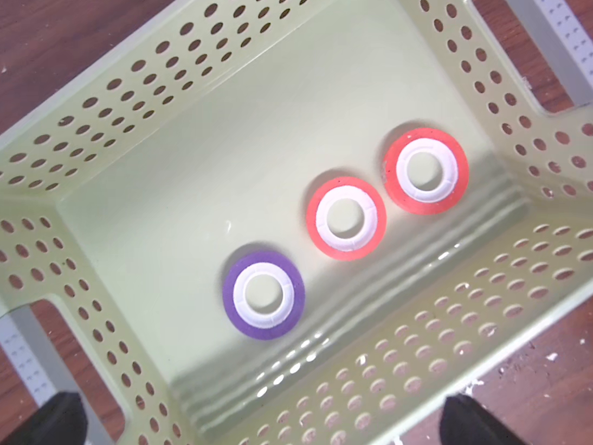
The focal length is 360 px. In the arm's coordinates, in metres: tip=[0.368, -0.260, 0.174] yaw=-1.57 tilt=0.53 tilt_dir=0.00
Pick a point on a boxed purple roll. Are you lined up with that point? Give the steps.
Boxed purple roll: pixel (263, 295)
Where the gripper would land: (264, 288)
Error right in the picture ~ -0.001 m
Error up in the picture ~ -0.004 m
Picture right, in the arm's axes = (cos(yaw), sin(yaw)) = (cos(-1.57), sin(-1.57)) = (0.001, -1.000)
Picture up, in the arm's axes = (-sin(yaw), cos(yaw)) = (1.000, 0.001)
Move = error right * picture right + error up * picture up = -0.001 * (0.001, -1.000) + (-0.004) * (1.000, 0.001) = (-0.004, 0.001) m
New position = tip + move = (0.368, -0.260) + (-0.004, 0.001) = (0.364, -0.259) m
Length of the move = sqrt((-0.004)**2 + 0.001**2) = 0.004 m
Lined up (within 0.02 m)? 0.004 < 0.02, so yes
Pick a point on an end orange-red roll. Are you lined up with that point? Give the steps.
End orange-red roll: pixel (425, 171)
Where the gripper would land: (264, 288)
Error right in the picture ~ 0.110 m
Error up in the picture ~ 0.074 m
Picture right, in the arm's axes = (cos(yaw), sin(yaw)) = (cos(-1.57), sin(-1.57)) = (0.001, -1.000)
Picture up, in the arm's axes = (-sin(yaw), cos(yaw)) = (1.000, 0.001)
Move = error right * picture right + error up * picture up = 0.110 * (0.001, -1.000) + 0.074 * (1.000, 0.001) = (0.074, -0.110) m
New position = tip + move = (0.368, -0.260) + (0.074, -0.110) = (0.442, -0.370) m
Length of the move = sqrt(0.074**2 + (-0.110)**2) = 0.133 m
Lined up (within 0.02 m)? 0.133 >= 0.02, so no
